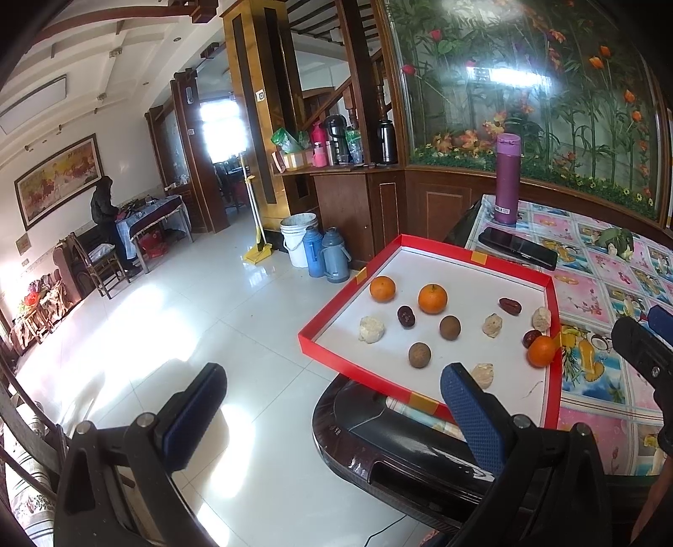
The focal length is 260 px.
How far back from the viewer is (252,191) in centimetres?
215.6

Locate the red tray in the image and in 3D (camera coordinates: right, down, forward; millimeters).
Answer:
(551, 319), at (274, 37, 236)

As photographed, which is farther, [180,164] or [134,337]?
[180,164]

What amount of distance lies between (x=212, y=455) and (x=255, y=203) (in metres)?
2.054

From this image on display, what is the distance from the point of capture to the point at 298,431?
96.6cm

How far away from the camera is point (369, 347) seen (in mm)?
263

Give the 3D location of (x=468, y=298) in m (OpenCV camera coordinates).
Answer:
(0.177, 0.012, 0.305)

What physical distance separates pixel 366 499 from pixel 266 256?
2112 mm

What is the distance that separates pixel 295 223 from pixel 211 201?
2.019 meters

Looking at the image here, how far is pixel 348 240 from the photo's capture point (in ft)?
5.913

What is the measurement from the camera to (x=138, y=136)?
3028mm

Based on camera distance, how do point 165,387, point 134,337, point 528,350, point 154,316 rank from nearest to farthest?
1. point 528,350
2. point 165,387
3. point 134,337
4. point 154,316

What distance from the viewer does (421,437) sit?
0.594 ft

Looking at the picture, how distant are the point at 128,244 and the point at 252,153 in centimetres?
203.7

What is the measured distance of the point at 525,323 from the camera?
0.255 m

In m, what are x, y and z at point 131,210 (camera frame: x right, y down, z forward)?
(-2.685, -1.058, 2.554)

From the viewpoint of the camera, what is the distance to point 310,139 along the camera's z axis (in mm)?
1828

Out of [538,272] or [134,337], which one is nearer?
[538,272]
